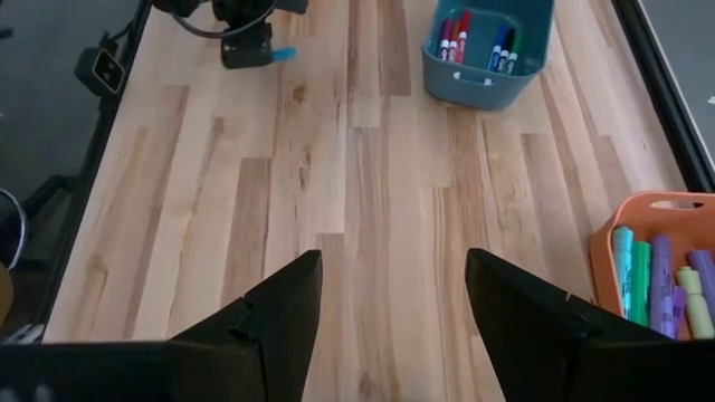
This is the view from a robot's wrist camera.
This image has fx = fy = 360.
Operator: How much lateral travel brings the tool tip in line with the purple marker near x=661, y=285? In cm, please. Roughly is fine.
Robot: 29 centimeters right or so.
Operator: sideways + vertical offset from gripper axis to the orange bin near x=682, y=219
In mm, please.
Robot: It's 314 millimeters right and 91 millimeters down.
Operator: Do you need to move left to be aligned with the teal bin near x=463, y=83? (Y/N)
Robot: N.
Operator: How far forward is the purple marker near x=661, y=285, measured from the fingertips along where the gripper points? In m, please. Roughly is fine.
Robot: Something like 0.21 meters.
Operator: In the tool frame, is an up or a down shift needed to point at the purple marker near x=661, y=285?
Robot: It's down.
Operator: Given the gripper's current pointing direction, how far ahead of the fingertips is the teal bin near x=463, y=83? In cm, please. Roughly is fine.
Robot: Something like 36 centimeters.
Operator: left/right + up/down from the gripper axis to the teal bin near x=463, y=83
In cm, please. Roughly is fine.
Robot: Move the gripper 11 centimeters right and 4 centimeters up.
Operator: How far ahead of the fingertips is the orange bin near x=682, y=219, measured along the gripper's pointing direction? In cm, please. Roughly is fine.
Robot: About 24 centimeters.
